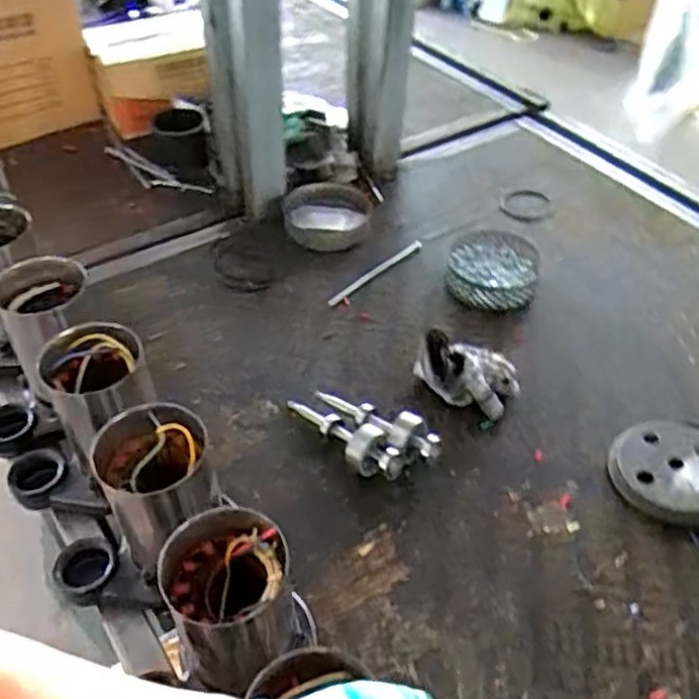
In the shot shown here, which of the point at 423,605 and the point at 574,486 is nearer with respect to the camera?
the point at 423,605

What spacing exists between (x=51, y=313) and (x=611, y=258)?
2.565 feet

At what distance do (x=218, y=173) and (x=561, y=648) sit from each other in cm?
89.4

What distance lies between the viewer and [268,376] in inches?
33.36

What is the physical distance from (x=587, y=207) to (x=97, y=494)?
0.864 meters

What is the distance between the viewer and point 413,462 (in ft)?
2.468

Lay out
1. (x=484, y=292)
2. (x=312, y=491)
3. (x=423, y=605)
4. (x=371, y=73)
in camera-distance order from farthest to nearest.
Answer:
(x=371, y=73), (x=484, y=292), (x=312, y=491), (x=423, y=605)

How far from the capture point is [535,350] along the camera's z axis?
886 mm

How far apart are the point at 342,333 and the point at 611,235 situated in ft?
1.570

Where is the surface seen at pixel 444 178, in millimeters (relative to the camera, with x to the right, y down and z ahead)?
(163, -292, 1188)

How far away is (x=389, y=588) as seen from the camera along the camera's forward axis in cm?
66.6

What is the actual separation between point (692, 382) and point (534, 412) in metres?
0.210

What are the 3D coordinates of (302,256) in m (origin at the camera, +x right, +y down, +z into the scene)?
(-0.069, -0.138, 1.033)

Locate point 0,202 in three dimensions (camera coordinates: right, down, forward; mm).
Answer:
(-391, -165, 793)

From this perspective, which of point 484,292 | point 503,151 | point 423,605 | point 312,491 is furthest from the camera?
point 503,151

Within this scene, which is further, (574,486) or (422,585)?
(574,486)

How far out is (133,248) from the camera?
1.040 m

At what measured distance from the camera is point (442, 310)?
953mm

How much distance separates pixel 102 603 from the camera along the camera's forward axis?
0.636 meters

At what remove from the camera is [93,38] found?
1.355 m

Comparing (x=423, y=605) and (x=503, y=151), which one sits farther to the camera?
(x=503, y=151)

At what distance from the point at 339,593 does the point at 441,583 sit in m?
0.100

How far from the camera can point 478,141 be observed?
127.8 cm
